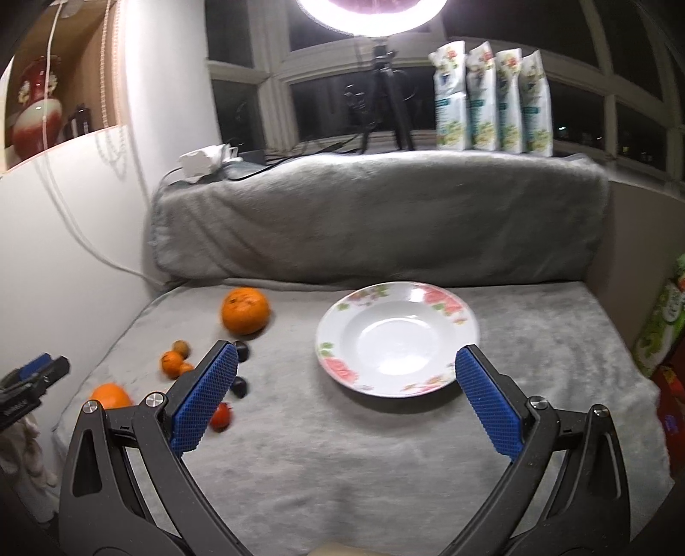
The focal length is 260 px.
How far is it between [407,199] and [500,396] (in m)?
0.290

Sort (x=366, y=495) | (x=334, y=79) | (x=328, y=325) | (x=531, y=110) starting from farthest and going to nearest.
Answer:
(x=334, y=79), (x=531, y=110), (x=328, y=325), (x=366, y=495)

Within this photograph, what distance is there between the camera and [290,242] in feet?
1.286

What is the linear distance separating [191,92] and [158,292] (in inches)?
20.78

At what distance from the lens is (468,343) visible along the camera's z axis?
250 millimetres

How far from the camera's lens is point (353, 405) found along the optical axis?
238 millimetres

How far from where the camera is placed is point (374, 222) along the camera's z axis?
13.62 inches

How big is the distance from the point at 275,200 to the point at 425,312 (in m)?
0.255

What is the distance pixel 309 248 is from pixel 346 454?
28.3 centimetres

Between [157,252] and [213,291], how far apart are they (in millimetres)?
148

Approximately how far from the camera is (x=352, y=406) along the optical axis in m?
0.238

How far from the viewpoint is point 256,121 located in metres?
0.956

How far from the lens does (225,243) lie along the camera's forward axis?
1.401ft

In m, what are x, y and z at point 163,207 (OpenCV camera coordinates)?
(-0.370, -0.129, 0.435)

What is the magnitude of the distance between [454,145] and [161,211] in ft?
1.960

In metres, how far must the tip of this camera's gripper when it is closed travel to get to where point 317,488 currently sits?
0.150

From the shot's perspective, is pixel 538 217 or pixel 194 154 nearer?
pixel 538 217

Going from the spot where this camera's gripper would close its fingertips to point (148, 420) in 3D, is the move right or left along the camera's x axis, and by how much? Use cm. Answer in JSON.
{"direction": "left", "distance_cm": 5.9}

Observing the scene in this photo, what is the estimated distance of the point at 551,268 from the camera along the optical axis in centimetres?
31.9

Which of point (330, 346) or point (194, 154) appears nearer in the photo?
point (330, 346)

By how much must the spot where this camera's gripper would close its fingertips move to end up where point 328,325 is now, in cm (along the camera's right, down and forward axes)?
(-2.1, 2.9, 18.2)

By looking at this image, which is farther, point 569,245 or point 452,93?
point 452,93

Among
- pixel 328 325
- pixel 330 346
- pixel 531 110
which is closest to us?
pixel 330 346

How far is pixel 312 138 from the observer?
108.5 cm

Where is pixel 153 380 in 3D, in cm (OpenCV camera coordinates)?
(-27.1, 15.5, 27.8)

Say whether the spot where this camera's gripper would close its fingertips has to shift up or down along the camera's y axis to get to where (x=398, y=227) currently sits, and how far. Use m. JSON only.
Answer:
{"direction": "up", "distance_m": 0.094}

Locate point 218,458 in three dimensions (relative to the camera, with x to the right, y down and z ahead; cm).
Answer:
(-12.3, 18.3, 18.7)
